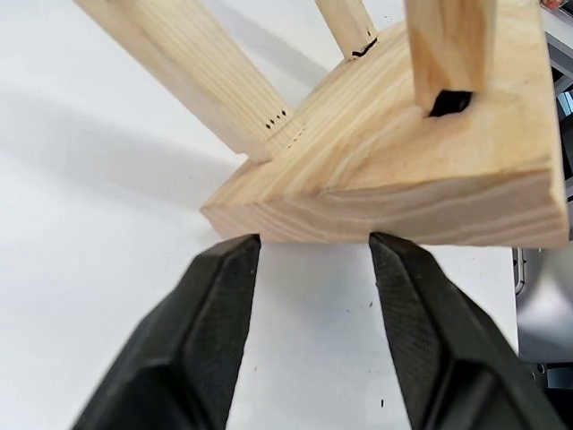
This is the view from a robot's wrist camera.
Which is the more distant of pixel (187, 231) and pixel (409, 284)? Pixel (187, 231).
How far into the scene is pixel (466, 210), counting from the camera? 68 millimetres.
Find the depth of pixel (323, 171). 93 millimetres.
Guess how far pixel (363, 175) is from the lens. 77 millimetres.
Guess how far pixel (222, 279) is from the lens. 67 millimetres.
